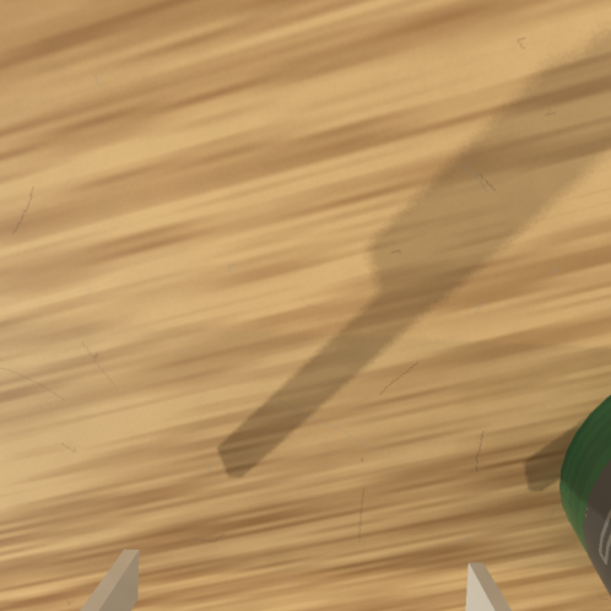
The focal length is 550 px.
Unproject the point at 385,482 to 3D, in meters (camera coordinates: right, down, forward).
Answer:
(0.022, 0.048, 0.146)

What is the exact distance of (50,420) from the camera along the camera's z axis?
0.14 meters

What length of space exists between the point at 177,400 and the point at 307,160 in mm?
68

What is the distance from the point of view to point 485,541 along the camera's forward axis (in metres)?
0.15

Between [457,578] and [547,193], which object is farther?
[457,578]

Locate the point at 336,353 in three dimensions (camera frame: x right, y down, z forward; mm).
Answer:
(8, 12, 133)

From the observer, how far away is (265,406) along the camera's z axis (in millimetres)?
139

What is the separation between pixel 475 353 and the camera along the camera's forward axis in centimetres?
13.1

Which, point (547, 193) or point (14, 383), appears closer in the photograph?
point (547, 193)

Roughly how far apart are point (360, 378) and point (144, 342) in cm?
5.4

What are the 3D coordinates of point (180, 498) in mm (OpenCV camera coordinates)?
(-34, 53, 151)

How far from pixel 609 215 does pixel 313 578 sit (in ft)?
0.41

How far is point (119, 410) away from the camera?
141mm

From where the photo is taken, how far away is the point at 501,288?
0.411 feet

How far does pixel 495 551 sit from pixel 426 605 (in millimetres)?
28

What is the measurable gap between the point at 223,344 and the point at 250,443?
0.03 meters

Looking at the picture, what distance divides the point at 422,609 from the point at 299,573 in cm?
4.0

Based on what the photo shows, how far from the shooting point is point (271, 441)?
0.468 ft

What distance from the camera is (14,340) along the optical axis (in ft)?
0.44

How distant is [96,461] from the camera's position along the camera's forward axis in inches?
5.79
